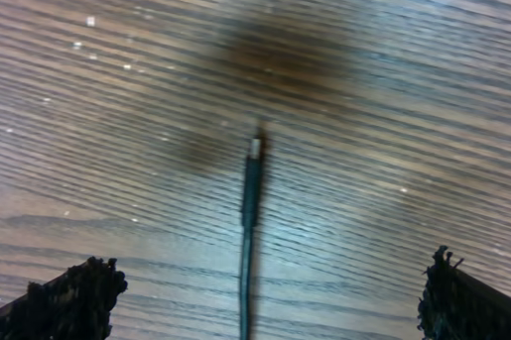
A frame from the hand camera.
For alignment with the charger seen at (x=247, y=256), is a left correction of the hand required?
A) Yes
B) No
A
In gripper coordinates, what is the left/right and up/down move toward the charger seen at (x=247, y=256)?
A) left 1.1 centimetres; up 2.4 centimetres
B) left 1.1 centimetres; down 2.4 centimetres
B
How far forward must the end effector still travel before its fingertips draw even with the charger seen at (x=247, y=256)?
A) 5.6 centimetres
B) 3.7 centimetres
B
